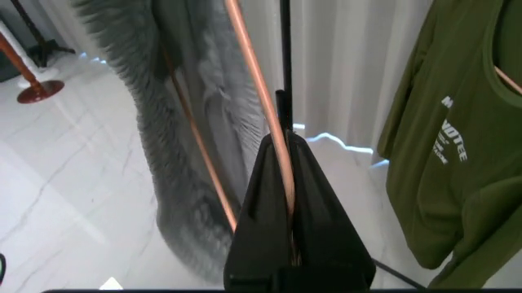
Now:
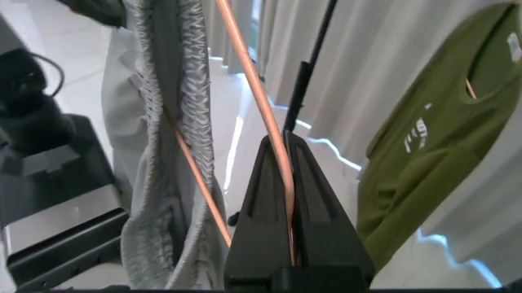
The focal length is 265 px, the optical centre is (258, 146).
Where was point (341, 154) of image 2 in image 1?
[346, 143]
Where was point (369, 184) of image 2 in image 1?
[403, 196]
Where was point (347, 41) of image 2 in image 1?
[305, 30]
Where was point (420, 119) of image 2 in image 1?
[445, 122]
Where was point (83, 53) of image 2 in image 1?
[48, 146]
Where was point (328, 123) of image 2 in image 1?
[320, 116]
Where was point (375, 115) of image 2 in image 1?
[366, 93]
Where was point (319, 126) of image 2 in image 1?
[312, 123]
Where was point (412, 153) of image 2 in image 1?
[451, 164]
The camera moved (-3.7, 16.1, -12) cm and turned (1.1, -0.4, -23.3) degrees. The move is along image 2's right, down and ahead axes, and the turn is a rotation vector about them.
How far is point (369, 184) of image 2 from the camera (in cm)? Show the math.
Same point in image 1: (403, 196)
Lens distortion: small
Without the rotation = (403, 196) rotated by (-1.1, 0.4, 23.3) degrees = (373, 256)
Parallax in y = 256 - 184 = 72 px
Pixels from centre = 256 - 146 = 110 px
Depth = (focal length * move down - pixels from centre * move ahead) / parallax = (265 * 16.1 - 110 * (-12)) / 72 = (4266.5 - (-1320)) / 72 = 5586.5 / 72 = 77.6 cm
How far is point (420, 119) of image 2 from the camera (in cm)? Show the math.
Same point in image 1: (445, 122)
Lens distortion: small
Without the rotation = (445, 122) rotated by (-1.1, 0.4, 23.3) degrees = (441, 204)
Parallax in y = 204 - 119 = 85 px
Pixels from centre = 204 - 146 = 58 px
Depth = (focal length * move down - pixels from centre * move ahead) / parallax = (265 * 16.1 - 58 * (-12)) / 85 = (4266.5 - (-696)) / 85 = 4962.5 / 85 = 58.4 cm
